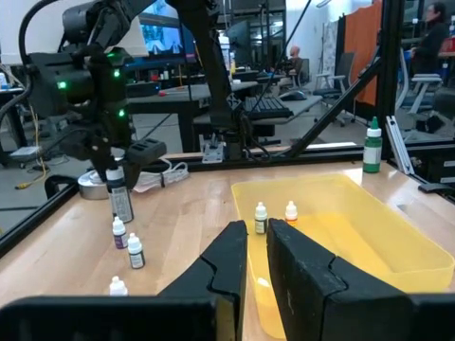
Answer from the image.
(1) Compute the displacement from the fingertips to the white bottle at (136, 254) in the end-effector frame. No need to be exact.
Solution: Left: 13 cm, down: 18 cm, forward: 25 cm
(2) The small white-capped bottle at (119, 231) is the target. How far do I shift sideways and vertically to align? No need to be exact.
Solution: Left: 16 cm, down: 18 cm
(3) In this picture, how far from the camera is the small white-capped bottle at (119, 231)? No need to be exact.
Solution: Around 45 cm
